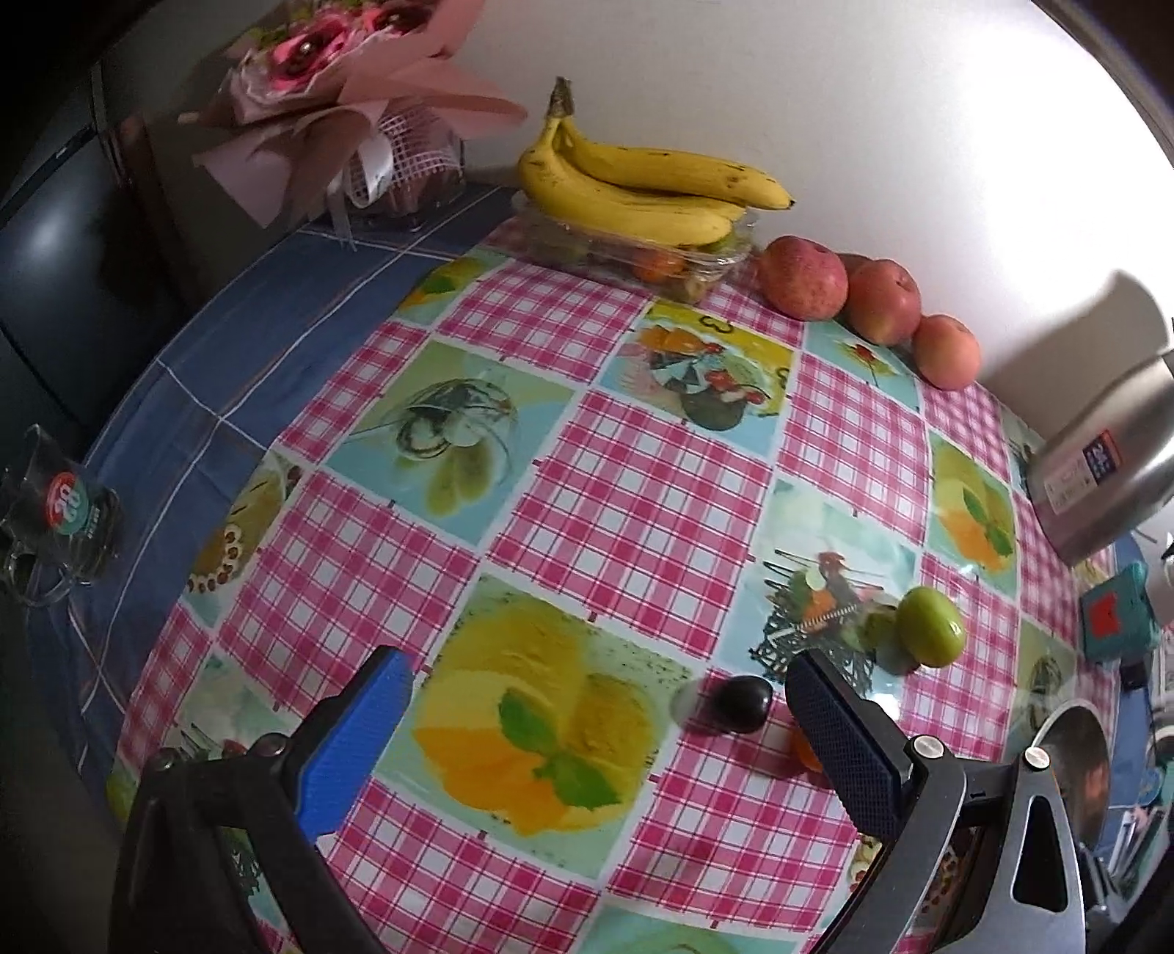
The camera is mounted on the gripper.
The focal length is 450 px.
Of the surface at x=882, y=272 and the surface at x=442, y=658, the surface at x=882, y=272 is higher.
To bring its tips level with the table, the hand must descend 76 millimeters.
